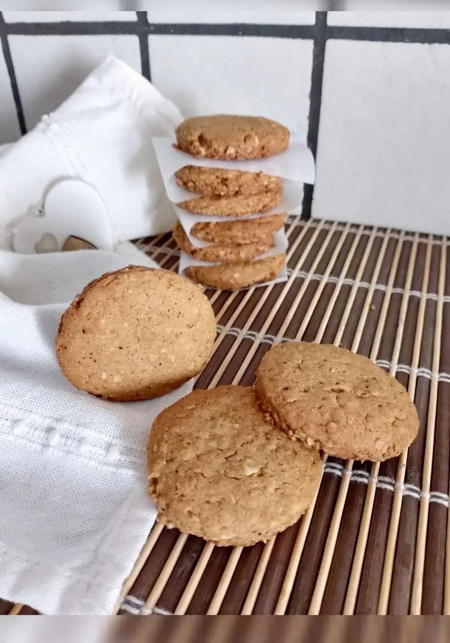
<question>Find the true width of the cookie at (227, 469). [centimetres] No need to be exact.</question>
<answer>Roughly 6 cm.</answer>
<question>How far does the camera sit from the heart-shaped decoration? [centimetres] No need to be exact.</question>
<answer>I'd estimate 42 cm.</answer>
